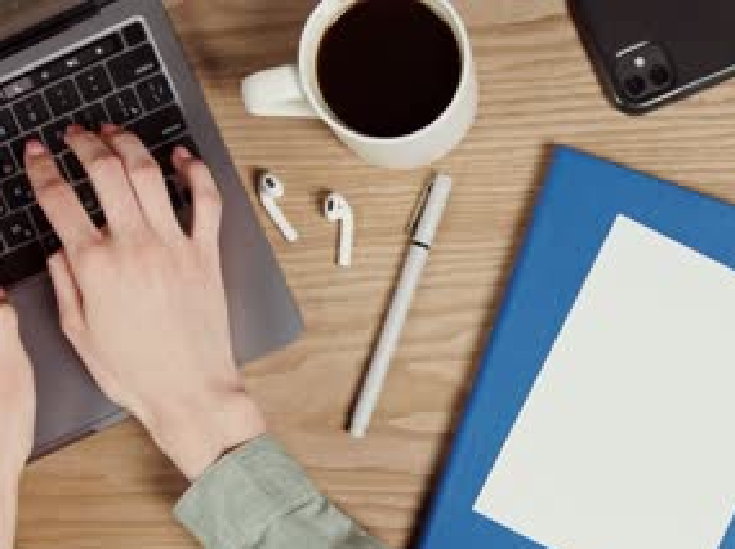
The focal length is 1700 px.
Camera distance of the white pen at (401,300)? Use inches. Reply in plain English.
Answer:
The white pen at (401,300) is at a depth of 32.5 inches.
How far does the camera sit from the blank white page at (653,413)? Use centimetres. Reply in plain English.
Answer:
Seen from the camera, the blank white page at (653,413) lies at a depth of 82.1 centimetres.
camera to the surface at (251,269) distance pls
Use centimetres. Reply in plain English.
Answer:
Seen from the camera, the surface at (251,269) lies at a depth of 82.4 centimetres.
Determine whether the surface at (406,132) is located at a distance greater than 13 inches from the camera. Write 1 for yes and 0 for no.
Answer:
1
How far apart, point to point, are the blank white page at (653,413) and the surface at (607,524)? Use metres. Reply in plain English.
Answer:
Straight-line distance, the blank white page at (653,413) to the surface at (607,524): 0.058 metres.
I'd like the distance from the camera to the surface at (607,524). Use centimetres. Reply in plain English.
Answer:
The surface at (607,524) appears at a camera distance of 82.0 centimetres.
